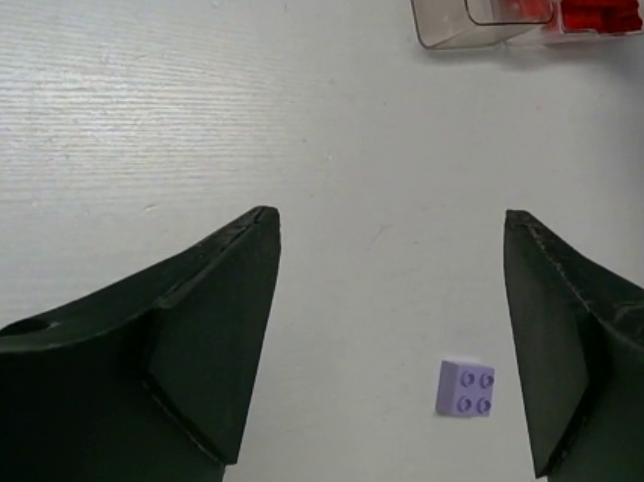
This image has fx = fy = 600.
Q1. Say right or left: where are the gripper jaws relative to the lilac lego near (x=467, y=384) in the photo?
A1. left

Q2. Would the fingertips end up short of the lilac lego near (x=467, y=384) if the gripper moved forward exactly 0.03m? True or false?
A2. true

